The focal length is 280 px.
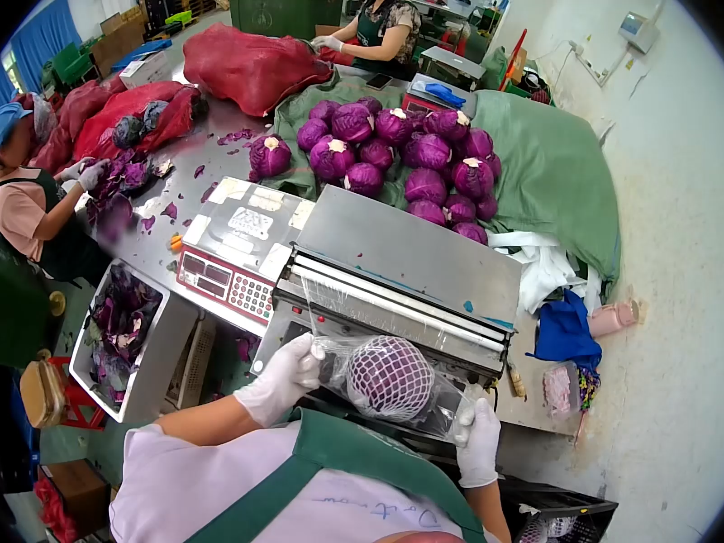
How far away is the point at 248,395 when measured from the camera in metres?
0.311

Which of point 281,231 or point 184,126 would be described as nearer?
point 281,231

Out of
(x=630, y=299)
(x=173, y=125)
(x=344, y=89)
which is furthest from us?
(x=344, y=89)

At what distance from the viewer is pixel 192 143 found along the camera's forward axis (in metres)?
0.836

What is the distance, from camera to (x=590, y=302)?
2.027 feet

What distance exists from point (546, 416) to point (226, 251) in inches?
35.58

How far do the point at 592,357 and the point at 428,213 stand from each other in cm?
61.1

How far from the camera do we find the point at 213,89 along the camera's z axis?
34.15 inches

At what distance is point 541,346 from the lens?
2.060 ft

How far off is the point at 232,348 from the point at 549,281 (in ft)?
4.598

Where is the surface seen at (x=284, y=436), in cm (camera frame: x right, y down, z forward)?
(-9.5, 19.8, 28.6)

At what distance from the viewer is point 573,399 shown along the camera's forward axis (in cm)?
54.0

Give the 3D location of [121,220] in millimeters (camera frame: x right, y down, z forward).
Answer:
(-830, -189, 684)

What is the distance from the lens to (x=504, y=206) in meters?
0.775

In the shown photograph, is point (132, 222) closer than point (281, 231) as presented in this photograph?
No

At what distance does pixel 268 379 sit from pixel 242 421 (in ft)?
0.229

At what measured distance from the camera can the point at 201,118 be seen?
0.882 meters

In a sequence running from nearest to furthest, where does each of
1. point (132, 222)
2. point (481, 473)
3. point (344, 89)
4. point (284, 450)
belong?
point (284, 450) → point (481, 473) → point (132, 222) → point (344, 89)

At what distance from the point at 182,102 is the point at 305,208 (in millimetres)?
757

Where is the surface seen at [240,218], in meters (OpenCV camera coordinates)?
(-0.280, -0.126, 0.596)

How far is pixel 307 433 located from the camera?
10.61 inches

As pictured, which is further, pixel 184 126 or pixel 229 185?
pixel 184 126

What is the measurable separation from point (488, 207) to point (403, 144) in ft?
1.009
